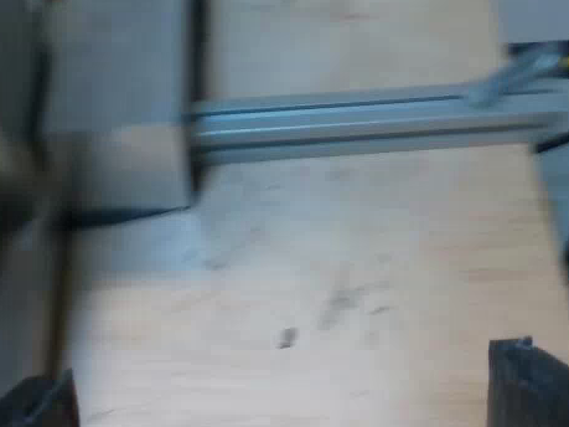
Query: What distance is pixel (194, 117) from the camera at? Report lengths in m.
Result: approx. 0.490 m
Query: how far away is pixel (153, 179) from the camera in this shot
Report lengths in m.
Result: approx. 0.460 m
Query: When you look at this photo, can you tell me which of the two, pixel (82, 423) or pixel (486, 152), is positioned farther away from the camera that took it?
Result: pixel (486, 152)
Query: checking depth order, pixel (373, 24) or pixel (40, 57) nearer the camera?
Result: pixel (40, 57)
